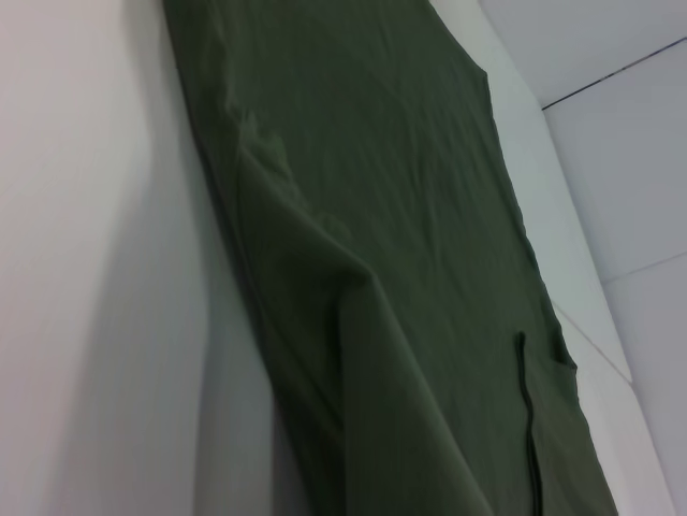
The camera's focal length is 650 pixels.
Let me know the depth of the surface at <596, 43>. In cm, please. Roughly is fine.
113 cm.
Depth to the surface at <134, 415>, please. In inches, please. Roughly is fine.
7 in.
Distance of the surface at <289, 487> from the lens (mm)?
233 mm.
